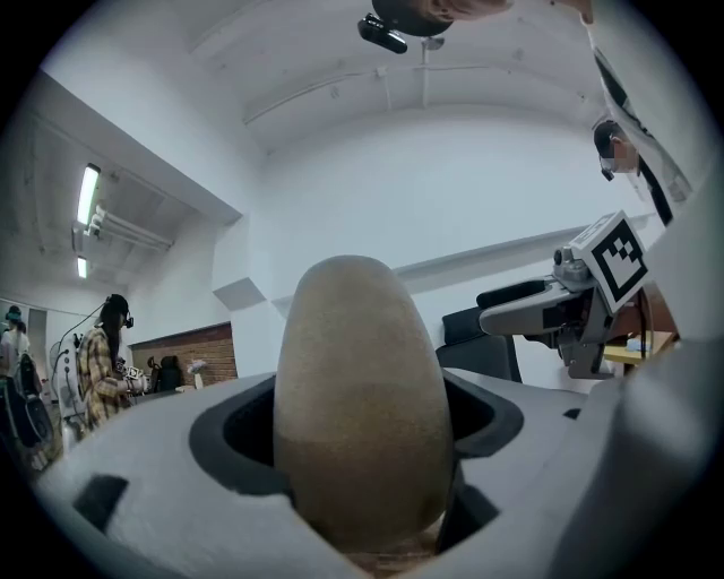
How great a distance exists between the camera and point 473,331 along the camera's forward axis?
82.8 cm

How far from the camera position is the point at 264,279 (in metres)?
1.06

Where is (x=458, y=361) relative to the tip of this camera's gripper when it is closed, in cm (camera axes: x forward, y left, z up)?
(67.2, -49.5, -33.3)

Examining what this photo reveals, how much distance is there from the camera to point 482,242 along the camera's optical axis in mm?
858

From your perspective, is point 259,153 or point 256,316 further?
point 259,153

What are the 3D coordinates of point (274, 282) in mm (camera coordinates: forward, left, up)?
(1094, 607, 38)

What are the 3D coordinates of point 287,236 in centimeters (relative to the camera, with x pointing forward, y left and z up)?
(114.4, 53.9, 36.8)

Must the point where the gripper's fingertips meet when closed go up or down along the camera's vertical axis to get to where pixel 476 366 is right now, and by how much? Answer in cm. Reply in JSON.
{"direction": "down", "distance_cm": 36.1}

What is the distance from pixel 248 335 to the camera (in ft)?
3.42

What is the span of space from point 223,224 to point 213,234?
674mm

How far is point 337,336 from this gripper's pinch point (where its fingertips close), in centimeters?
5.2

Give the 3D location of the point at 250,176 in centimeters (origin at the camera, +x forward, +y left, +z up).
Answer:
(117.3, 97.7, 96.9)

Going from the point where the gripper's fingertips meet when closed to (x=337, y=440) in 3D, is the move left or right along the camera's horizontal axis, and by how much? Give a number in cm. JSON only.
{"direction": "left", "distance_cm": 1.7}

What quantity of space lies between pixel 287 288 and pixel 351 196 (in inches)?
30.26

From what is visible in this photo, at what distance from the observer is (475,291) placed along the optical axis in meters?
0.96

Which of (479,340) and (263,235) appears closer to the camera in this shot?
(479,340)

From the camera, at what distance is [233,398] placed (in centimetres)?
5.3

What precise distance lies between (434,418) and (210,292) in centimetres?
192.5

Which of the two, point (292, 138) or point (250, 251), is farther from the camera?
point (292, 138)

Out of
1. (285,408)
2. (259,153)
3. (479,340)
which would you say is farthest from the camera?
(259,153)

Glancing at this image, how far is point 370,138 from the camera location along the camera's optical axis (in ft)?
3.95

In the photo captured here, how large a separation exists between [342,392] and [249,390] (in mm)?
43

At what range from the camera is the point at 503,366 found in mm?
716

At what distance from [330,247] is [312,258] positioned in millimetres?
139

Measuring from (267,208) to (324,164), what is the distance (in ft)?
1.99

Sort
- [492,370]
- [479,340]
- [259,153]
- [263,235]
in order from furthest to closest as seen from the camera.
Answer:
[259,153], [263,235], [479,340], [492,370]

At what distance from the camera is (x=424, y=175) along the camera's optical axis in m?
1.03
